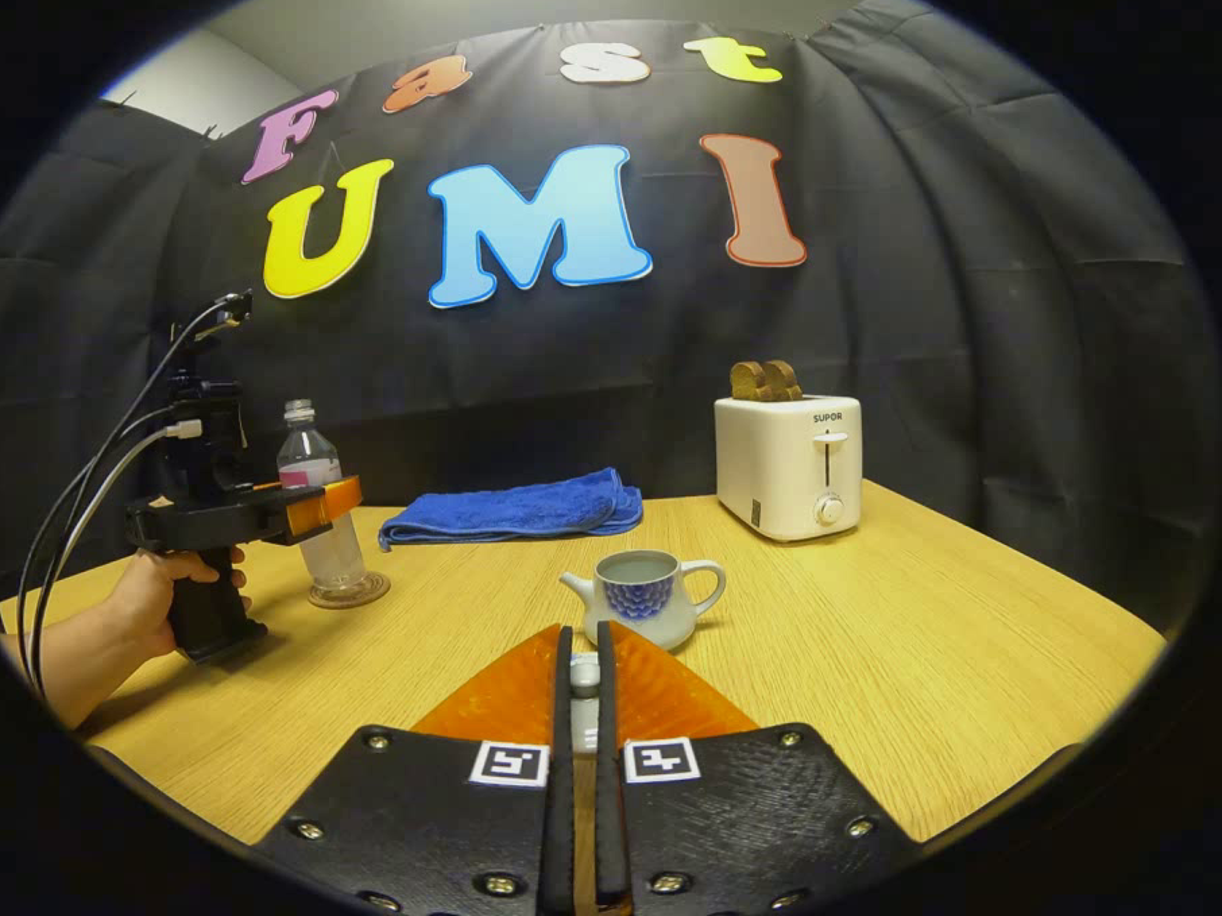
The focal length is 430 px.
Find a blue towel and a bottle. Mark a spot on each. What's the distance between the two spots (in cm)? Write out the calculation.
Blue towel: at (586, 506), depth ≈ 55.1 cm
Bottle: at (310, 466), depth ≈ 32.8 cm
Gap in the image plane ≈ 25.5 cm
Depth gap = 55.1 - 32.8 = 22.3 cm
Total distance = √(gap in the image plane² + depth gap²) = √(25.5² + 22.3²) = 33.9 cm
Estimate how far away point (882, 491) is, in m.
0.54
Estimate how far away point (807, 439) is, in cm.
39.3
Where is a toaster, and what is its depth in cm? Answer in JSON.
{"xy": [789, 466], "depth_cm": 40.4}
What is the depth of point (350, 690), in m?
0.22
